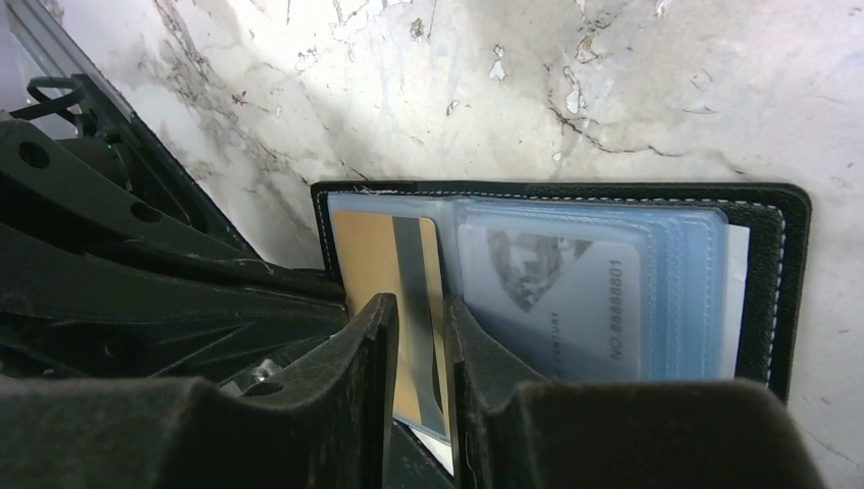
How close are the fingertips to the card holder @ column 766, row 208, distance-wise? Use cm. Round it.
Close to 10cm.
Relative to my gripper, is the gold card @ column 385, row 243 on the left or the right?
Easy: left.
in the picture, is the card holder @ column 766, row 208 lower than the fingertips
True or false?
False.
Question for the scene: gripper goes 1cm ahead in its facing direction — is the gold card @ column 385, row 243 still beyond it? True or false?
true
